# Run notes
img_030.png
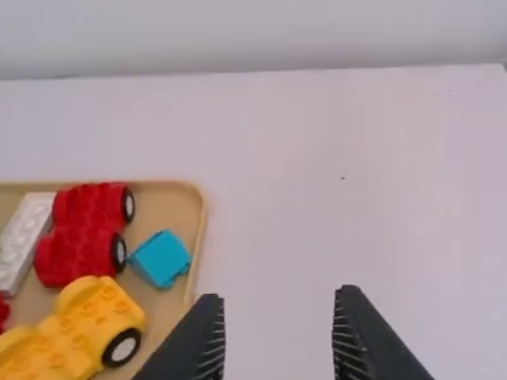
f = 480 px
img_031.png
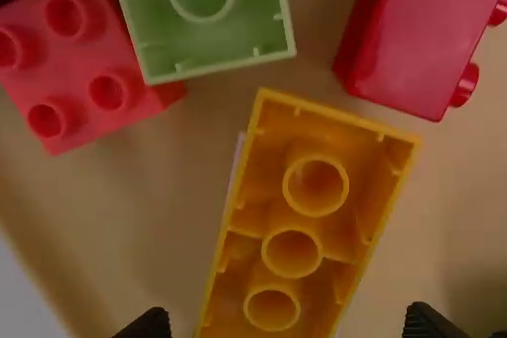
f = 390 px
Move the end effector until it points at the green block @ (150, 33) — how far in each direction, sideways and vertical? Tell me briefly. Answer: Slide 2.9 cm to the left and 6.6 cm up.
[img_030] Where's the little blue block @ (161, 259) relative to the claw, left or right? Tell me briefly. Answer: left
